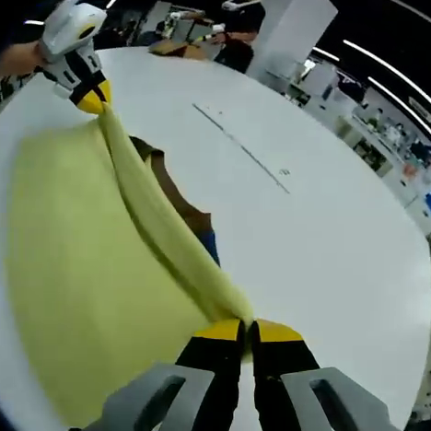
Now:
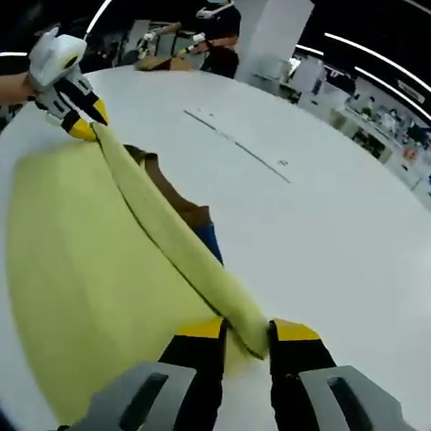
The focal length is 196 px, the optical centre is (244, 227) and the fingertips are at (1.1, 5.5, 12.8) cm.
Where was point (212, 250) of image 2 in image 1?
[211, 258]
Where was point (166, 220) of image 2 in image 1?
[169, 224]
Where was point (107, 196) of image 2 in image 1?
[108, 190]
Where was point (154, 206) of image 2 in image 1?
[157, 208]
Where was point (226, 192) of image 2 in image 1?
[227, 197]
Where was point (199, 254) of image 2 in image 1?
[200, 263]
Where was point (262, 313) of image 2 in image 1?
[253, 316]
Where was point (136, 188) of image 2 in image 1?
[140, 186]
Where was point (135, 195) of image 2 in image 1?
[138, 193]
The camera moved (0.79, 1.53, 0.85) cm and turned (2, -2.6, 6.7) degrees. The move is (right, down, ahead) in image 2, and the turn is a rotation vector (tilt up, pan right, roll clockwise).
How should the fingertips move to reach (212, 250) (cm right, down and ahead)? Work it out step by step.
Same point in image 1: (211, 258)
Lens distortion: small
Without the rotation = (211, 258) rotated by (-2, 2.6, -6.7) degrees = (224, 268)
Disparity in y = 268 - 250 = 18 px
Pixels from centre = 268 - 227 = 41 px
Depth = (focal length · move down - pixels from centre · move ahead) / disparity = (196 · 1.53 - 41 · 0.85) / 18 = (299.88 - 34.85) / 18 = 265.03 / 18 = 14.7 cm
Right of the camera = (x - centre x) · depth / focal length = (212 - 244) · 14.7 / 196 = -2.4 cm
Down from the camera = (y - centre y) · depth / focal length = (250 - 227) · 14.7 / 196 = 1.7 cm
Offset = (right, down, depth) - fingertips = (-2.4, 1.7, 14.7) - (1.1, 5.5, 12.8) = (-3.5, -3.8, 1.9) cm
Between the fingers? no
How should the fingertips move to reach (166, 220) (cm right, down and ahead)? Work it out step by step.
Same point in image 1: (169, 224)
Lens distortion: small
Without the rotation = (169, 224) rotated by (-2, 2.6, -6.7) degrees = (180, 239)
Disparity in y = 239 - 220 = 19 px
Pixels from centre = 239 - 227 = 12 px
Depth = (focal length · move down - pixels from centre · move ahead) / disparity = (196 · 1.53 - 12 · 0.85) / 19 = (299.88 - 10.2) / 19 = 289.68 / 19 = 15.2 cm
Right of the camera ≈ -6.5 cm
Down from the camera ≈ -0.6 cm
Offset = (right, down, depth) - fingertips = (-6.5, -0.6, 15.2) - (1.1, 5.5, 12.8) = (-7.6, -6.1, 2.4) cm
Between the fingers? no
